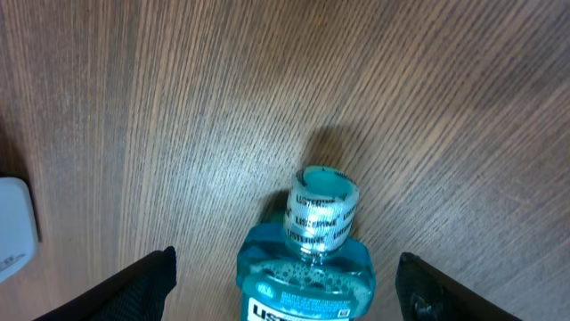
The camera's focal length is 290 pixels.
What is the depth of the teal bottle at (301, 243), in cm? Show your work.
True span ≈ 6.1 cm
Endpoints: (244, 243), (360, 243)
Span in pixels = 360 - 244 = 116 px
Depth = focal length × true span / span in pixels = 290 × 6.1 / 116 = 15.2 cm
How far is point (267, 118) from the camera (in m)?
0.142
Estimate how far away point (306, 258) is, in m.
0.139
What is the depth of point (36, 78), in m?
0.153
